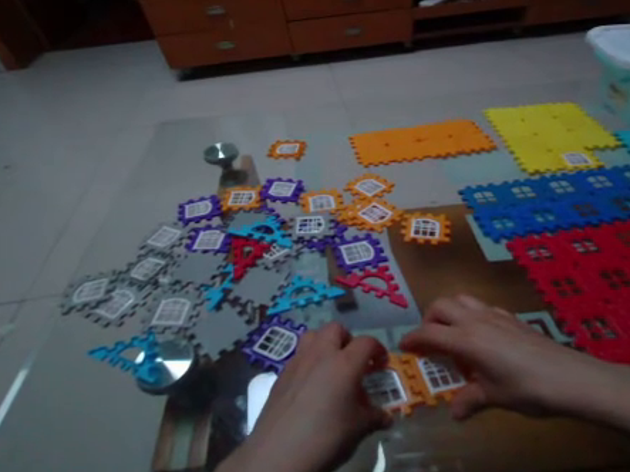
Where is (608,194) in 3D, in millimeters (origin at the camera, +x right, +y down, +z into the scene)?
(346, -62, 519)

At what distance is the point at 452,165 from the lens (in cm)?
59.1

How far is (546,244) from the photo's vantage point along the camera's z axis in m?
0.49

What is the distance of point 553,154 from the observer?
0.58 meters

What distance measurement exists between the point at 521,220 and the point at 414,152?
0.621 feet

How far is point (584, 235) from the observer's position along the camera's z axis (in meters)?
0.48

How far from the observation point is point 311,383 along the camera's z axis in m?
0.34

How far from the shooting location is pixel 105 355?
18.88 inches

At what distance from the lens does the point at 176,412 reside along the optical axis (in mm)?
518

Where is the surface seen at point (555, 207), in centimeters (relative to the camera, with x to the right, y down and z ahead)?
(27.7, -4.2, 51.6)

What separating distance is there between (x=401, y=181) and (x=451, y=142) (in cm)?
12.7

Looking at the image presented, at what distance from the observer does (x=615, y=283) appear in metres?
0.45

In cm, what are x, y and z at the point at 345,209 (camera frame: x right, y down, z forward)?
(3.8, -4.2, 55.3)

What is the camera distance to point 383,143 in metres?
0.64

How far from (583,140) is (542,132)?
2.15 inches
